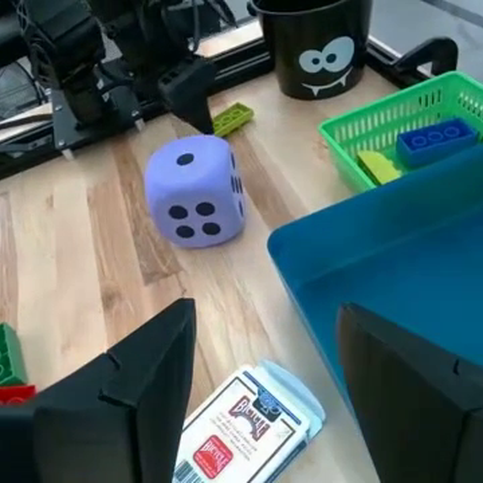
What is the distance that the fingertips are from the purple die at (193, 185) (mm)?

275

